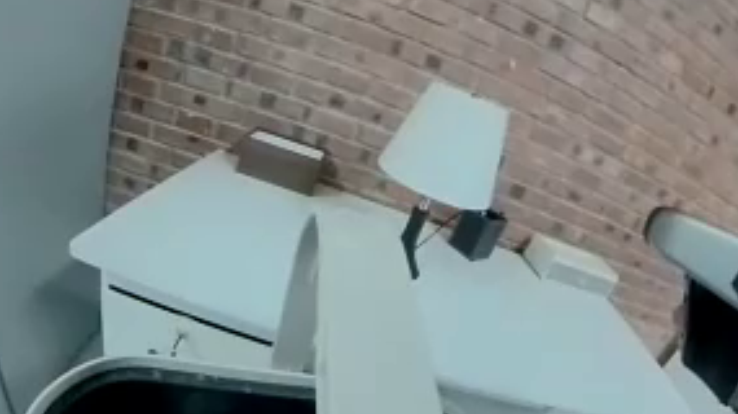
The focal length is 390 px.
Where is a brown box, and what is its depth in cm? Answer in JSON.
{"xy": [275, 159], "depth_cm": 91.8}
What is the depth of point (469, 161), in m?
0.615
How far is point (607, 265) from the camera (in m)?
1.097
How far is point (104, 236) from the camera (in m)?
0.545
